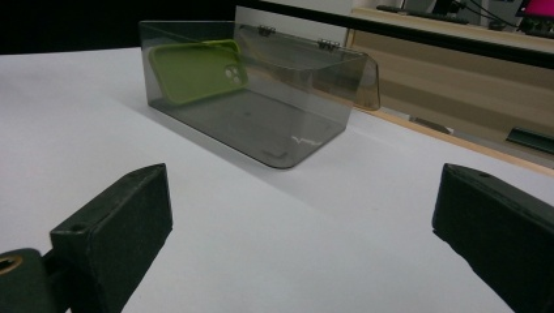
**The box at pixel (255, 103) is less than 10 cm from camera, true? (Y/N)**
N

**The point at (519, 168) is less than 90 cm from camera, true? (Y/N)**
Y

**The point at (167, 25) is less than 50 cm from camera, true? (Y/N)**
Y

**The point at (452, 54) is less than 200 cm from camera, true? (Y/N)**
Y

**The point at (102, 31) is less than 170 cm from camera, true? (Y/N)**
Y

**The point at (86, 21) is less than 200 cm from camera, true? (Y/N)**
Y

